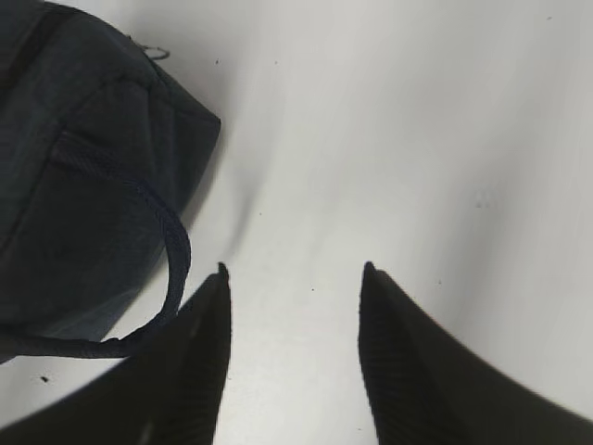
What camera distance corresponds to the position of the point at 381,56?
1.360 feet

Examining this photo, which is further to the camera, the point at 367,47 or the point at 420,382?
the point at 367,47

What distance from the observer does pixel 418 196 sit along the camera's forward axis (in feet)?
1.321

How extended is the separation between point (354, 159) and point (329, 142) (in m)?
0.028

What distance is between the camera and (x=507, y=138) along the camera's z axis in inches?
15.72

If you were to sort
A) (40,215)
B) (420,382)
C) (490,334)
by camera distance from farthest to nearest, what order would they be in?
(490,334) > (40,215) > (420,382)

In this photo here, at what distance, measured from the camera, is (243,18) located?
16.86 inches

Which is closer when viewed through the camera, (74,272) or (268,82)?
(74,272)

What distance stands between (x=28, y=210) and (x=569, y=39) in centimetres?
43.7

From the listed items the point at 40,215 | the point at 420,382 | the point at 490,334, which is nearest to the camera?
the point at 420,382

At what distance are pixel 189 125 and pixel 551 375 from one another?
0.361 m

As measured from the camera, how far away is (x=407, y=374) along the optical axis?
0.260 ft

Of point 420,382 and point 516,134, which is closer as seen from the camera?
point 420,382

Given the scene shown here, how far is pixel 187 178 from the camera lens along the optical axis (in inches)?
14.89

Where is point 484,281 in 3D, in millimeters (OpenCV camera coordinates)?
(159, 65, 392)

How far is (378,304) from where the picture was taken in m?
0.099

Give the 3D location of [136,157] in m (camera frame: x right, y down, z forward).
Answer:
(-0.103, -0.031, 0.290)

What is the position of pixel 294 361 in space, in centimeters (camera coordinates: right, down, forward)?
(-0.4, 13.7, 40.1)

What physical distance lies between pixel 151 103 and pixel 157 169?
46 millimetres

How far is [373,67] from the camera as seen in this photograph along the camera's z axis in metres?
0.414

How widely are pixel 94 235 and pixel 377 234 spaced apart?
0.753ft

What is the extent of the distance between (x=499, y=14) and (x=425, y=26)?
6.5cm

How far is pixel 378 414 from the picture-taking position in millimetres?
104
